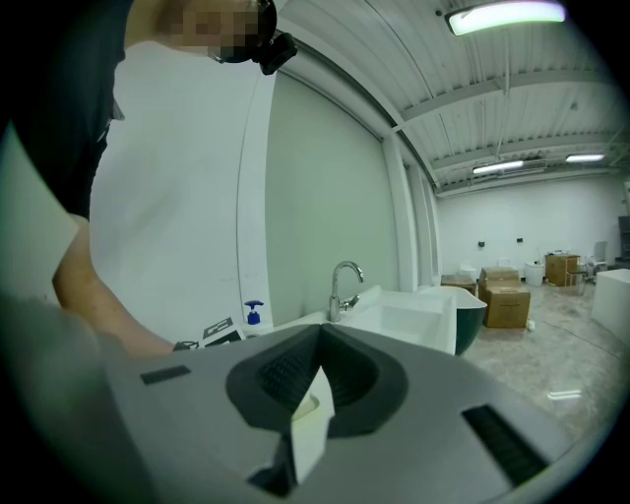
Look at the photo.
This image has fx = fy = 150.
(1) distance the spot at pixel (352, 301) and the spot at pixel (346, 220)
A: 63.7 cm
B: 100.1 cm
Solution: A: 63.7 cm
(2) For the log: distance between the spot at pixel (192, 283) and the spot at pixel (221, 165)?
A: 20.0 cm
B: 72.4 cm
C: 10.5 cm
D: 38.1 cm
Solution: D: 38.1 cm
(3) The spot at pixel (346, 220): less than 200 cm from camera?
A: Yes
B: No
Solution: A: Yes
